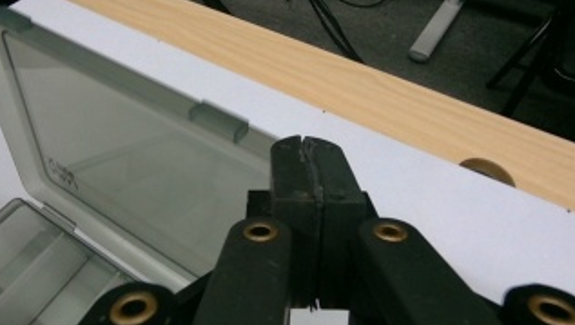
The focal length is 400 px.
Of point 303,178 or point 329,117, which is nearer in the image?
point 303,178

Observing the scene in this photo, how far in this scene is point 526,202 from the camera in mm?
306

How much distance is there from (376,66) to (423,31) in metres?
0.236

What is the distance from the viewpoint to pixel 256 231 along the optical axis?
0.072 meters

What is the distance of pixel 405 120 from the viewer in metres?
0.382

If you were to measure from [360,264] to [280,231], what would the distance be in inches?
0.61

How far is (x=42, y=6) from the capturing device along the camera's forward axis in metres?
0.446

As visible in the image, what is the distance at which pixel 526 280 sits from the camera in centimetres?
27.3

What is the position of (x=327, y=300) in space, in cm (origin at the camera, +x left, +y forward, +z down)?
(-0.8, 8.3, 2.9)

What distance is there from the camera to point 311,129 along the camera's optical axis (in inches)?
13.63

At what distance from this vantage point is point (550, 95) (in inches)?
49.77

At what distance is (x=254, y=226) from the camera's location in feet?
0.237

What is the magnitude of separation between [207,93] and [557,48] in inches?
29.14

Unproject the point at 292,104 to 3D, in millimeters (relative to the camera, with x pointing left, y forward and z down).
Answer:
(-5, 364, -54)

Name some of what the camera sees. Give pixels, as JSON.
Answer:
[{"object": "lid", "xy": [131, 135]}]

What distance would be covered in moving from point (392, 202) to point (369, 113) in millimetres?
112

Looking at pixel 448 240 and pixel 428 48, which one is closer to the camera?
pixel 448 240

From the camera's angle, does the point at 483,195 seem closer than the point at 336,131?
Yes
